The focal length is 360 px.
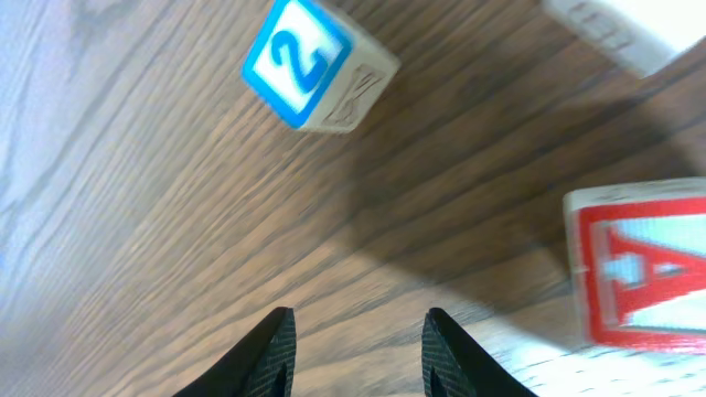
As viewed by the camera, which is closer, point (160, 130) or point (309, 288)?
point (309, 288)

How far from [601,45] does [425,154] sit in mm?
54

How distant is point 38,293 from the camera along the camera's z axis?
293 millimetres

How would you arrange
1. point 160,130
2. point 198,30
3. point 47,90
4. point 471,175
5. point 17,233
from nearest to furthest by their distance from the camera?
point 471,175, point 198,30, point 160,130, point 47,90, point 17,233

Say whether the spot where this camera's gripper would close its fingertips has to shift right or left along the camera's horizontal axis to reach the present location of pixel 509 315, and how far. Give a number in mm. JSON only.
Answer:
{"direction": "right", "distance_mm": 48}

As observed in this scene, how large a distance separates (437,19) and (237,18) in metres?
0.087

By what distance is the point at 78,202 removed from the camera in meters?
0.239

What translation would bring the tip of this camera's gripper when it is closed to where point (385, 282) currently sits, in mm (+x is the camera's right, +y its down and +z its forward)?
(12, -3, 35)

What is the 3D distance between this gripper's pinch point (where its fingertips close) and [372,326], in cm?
4.4

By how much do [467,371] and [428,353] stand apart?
0.092 feet

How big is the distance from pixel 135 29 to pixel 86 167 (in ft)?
0.324

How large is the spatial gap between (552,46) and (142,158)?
0.650 ft

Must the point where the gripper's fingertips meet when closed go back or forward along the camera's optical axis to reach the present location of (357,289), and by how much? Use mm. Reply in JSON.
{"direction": "forward", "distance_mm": 41}

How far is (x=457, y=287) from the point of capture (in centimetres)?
11.7

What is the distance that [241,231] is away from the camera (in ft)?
0.539

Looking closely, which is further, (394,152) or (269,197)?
(269,197)

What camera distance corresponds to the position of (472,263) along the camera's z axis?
11.4cm

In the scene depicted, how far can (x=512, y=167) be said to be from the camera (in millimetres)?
105

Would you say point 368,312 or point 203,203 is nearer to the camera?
point 368,312

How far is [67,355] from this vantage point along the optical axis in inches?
10.94

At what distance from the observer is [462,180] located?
112 millimetres

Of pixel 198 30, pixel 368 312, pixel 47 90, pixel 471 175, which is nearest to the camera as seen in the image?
pixel 471 175

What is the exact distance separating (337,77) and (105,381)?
0.284 meters

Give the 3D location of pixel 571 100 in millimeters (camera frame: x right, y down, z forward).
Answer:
(58, -26, 95)

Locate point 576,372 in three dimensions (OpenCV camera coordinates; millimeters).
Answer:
(64, 50, 103)

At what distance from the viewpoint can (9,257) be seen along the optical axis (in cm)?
31.3

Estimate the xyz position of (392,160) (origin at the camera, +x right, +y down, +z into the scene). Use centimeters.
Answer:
(1.2, -1.3, 12.3)
